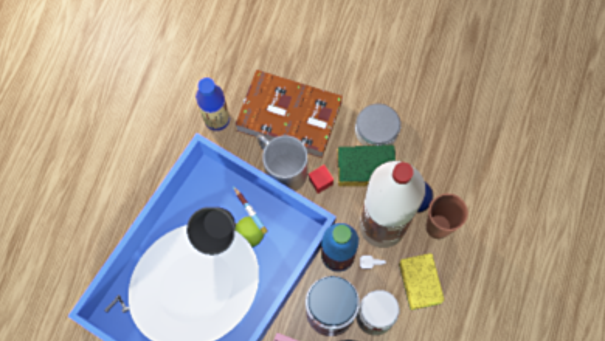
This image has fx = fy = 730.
- distance from camera to the can at pixel column 377, row 126: 1.40 m.
- the mug at pixel column 284, row 160 camera distance: 1.41 m.
- pixel column 362, row 151 distance from lens: 1.38 m.
- farther item, the jar at pixel column 377, row 312 vs pixel column 311, row 104: Pixel column 311, row 104.
- lens-to-pixel column 236, row 287 distance: 1.26 m.
- pixel column 172, row 258 camera range: 1.33 m.
- pixel column 228, row 113 z distance from camera: 1.42 m.
- depth to pixel column 414, row 273: 1.30 m.
